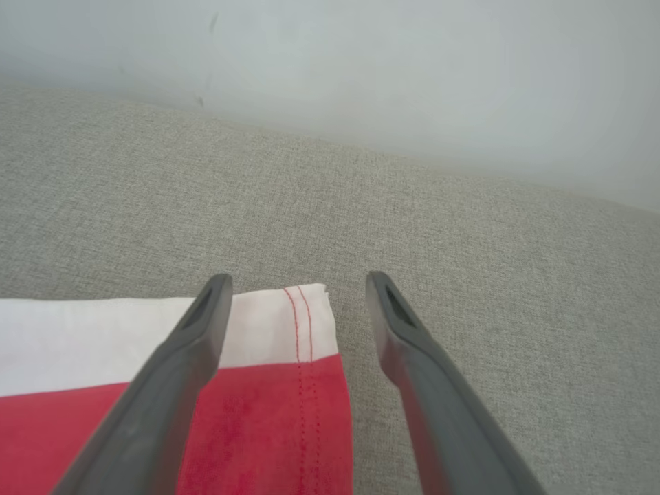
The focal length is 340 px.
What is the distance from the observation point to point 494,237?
0.710 ft

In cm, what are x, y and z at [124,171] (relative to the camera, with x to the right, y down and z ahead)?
(-12.6, -4.7, 20.2)

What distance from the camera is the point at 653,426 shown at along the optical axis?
0.525 ft

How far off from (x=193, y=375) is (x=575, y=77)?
391 millimetres

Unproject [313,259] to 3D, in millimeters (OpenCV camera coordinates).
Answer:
(-9, 7, 183)

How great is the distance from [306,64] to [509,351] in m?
0.313

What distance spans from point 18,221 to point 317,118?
11.80 inches

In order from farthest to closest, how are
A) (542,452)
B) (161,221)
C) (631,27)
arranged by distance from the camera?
(631,27) → (161,221) → (542,452)

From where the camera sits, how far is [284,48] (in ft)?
1.104

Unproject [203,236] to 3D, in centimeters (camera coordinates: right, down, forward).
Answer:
(-6.9, -0.6, 18.1)

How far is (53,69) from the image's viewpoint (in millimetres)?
385

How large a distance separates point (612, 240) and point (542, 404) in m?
0.145

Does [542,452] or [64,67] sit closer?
[542,452]

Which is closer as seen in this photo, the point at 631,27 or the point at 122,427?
the point at 122,427

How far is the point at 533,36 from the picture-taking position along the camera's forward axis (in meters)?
0.296

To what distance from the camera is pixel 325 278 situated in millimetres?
177

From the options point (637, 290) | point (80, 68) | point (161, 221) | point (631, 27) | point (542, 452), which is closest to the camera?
point (542, 452)

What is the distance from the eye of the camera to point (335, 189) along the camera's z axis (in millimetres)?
220

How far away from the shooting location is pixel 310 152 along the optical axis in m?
0.240

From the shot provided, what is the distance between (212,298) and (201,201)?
0.388 feet

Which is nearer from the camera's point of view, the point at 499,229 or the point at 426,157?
the point at 499,229

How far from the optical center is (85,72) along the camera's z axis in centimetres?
38.4

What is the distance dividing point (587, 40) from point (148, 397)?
0.392 m
